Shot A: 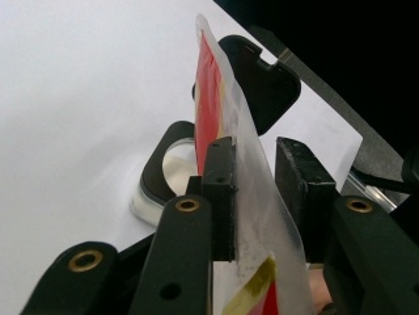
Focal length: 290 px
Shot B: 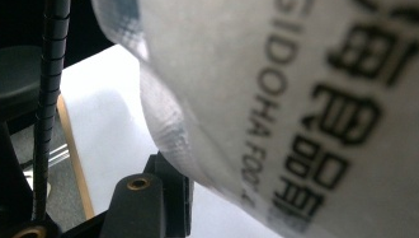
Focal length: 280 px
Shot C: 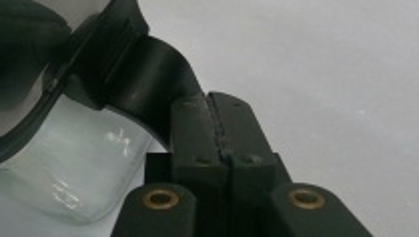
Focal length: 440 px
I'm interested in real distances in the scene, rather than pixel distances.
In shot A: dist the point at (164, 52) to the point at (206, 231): 34.7cm
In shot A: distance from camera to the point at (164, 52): 37.1cm
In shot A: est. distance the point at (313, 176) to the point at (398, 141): 121.4cm
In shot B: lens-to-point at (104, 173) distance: 24.7cm
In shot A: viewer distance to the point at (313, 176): 8.2cm
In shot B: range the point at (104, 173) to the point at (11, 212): 12.5cm
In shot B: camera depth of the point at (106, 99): 31.1cm
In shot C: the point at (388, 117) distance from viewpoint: 15.7cm
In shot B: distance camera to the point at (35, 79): 20.6cm
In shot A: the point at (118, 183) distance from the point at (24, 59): 16.1cm
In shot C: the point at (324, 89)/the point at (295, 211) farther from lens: the point at (324, 89)
